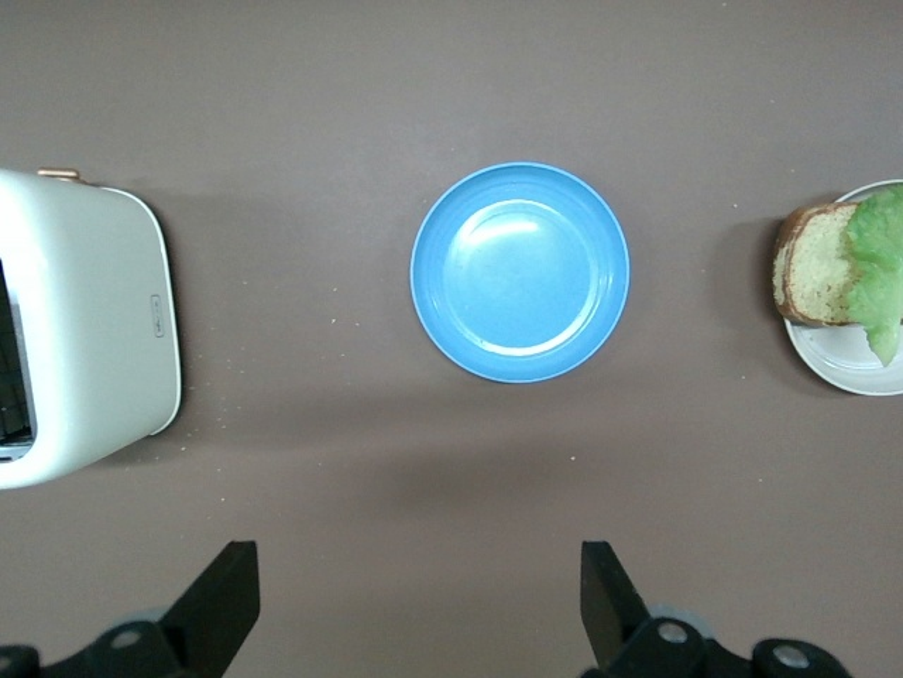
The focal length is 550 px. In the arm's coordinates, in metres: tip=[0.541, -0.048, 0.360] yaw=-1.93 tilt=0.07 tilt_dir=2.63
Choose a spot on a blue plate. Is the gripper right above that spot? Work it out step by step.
Blue plate: pixel (522, 262)
Where the gripper would land: (449, 352)
Error right in the picture ≈ 0.069 m
Error up in the picture ≈ 0.081 m
Picture right, in the arm's axes = (cos(yaw), sin(yaw)) = (cos(-1.93), sin(-1.93)) = (-0.352, -0.936)
Picture up, in the arm's axes = (-sin(yaw), cos(yaw)) = (0.936, -0.352)
Move = error right · picture right + error up · picture up = 0.069 · (-0.352, -0.936) + 0.081 · (0.936, -0.352) = (0.052, -0.093) m
Goal = tip + move = (0.541, -0.048) + (0.052, -0.093) = (0.593, -0.141) m
Length of the move = √(0.052² + (-0.093)²) = 0.107 m
Lined up (within 0.02 m)? 0.107 ≥ 0.02, so no
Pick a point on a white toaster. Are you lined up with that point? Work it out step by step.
White toaster: pixel (89, 342)
Where the gripper would land: (449, 352)
Error right in the picture ≈ -0.256 m
Error up in the picture ≈ 0.031 m
Picture right, in the arm's axes = (cos(yaw), sin(yaw)) = (cos(-1.93), sin(-1.93)) = (-0.352, -0.936)
Picture up, in the arm's axes = (-sin(yaw), cos(yaw)) = (0.936, -0.352)
Move = error right · picture right + error up · picture up = -0.256 · (-0.352, -0.936) + 0.031 · (0.936, -0.352) = (0.119, 0.229) m
Goal = tip + move = (0.541, -0.048) + (0.119, 0.229) = (0.660, 0.181) m
Length of the move = √(0.119² + 0.229²) = 0.258 m
Lined up (within 0.02 m)? 0.258 ≥ 0.02, so no
